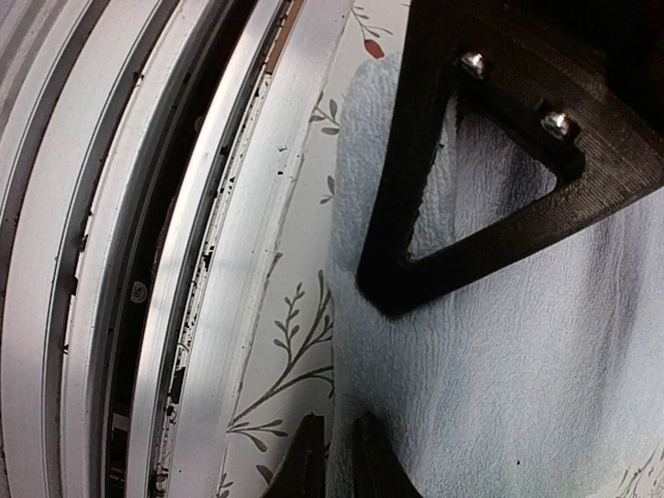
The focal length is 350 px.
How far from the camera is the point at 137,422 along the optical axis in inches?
4.36

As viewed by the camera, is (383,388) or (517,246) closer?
(517,246)

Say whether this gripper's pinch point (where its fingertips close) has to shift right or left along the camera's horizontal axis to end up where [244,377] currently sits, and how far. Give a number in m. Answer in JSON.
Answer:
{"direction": "left", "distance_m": 0.029}

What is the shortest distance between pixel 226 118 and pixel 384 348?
9.4 cm

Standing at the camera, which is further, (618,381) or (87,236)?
(618,381)

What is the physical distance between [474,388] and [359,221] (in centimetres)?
7.2

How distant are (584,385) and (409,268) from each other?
11.7 centimetres

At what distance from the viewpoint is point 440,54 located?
6.3cm

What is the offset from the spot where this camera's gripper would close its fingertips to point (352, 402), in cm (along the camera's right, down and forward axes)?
(0.4, -0.6, 0.4)

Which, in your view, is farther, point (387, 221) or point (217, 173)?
point (217, 173)

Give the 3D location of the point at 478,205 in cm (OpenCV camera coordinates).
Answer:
(4.8, -1.3, 11.1)

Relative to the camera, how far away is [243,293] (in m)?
0.108

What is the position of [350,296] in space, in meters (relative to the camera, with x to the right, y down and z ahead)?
(0.005, 0.014, 0.101)

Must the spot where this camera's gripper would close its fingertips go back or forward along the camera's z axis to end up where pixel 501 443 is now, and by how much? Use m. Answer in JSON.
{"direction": "forward", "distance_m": 0.019}

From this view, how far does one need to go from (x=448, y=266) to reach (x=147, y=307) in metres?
0.100

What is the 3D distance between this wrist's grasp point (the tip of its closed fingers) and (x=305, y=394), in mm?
18

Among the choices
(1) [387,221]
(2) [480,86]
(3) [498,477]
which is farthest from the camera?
(3) [498,477]

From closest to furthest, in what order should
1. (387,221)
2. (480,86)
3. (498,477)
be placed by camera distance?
(480,86) → (387,221) → (498,477)

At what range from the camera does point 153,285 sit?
0.372ft

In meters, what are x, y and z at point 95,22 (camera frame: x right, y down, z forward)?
(-0.086, -0.081, 0.090)

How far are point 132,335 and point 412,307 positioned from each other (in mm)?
98

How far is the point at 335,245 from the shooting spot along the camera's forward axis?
0.345ft

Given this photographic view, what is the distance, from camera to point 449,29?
0.060 m

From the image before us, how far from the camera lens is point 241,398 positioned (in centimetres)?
10.2

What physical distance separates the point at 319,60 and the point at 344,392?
108 mm

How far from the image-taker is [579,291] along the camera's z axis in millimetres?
122

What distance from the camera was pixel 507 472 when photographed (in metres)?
0.112
